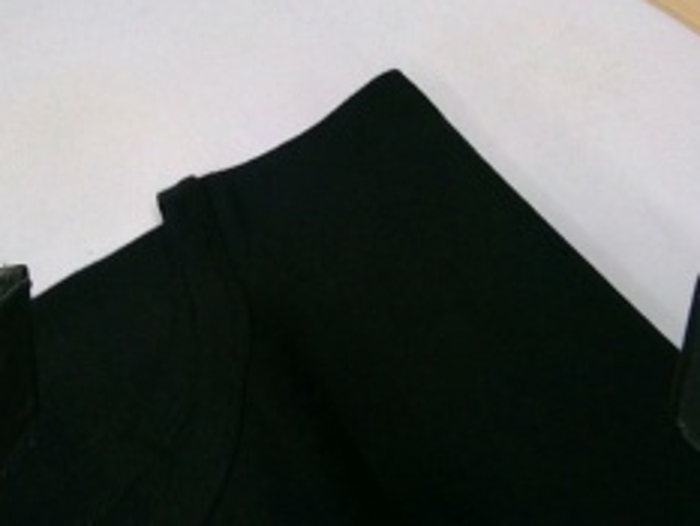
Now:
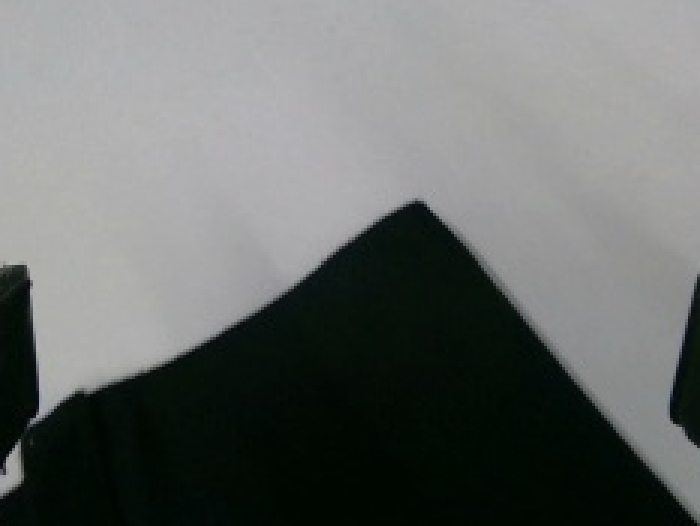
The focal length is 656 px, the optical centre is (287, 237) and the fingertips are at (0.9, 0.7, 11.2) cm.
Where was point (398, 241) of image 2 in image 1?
[385, 94]
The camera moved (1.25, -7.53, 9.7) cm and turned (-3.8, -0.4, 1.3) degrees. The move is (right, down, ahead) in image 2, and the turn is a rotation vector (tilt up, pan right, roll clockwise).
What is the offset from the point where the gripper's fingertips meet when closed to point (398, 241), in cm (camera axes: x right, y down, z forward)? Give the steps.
Same point in image 1: (385, 94)
Lens distortion: small
With the camera's turn undone = (385, 94) rotated by (3.8, 0.4, -1.3) degrees = (388, 45)
Shift in y = 45 - 241 = -196 px
Pixels from centre = 45 - 237 = -192 px
Depth = (focal length * move down - pixels from centre * move ahead) / shift = (656 * (-7.53) - (-192) * 9.7) / (-196) = (-4939.68 - (-1862.4)) / (-196) = -3077.28 / (-196) = 15.7 cm
Right of the camera = (x - centre x) * depth / focal length = (398 - 287) * 15.7 / 656 = 2.7 cm
Down from the camera = (y - centre y) * depth / focal length = (241 - 237) * 15.7 / 656 = 0.1 cm
Offset = (right, down, depth) - fingertips = (2.7, 0.1, 15.7) - (0.9, 0.7, 11.2) = (1.8, -0.6, 4.5) cm
Would the fingertips close on that exact spot? no
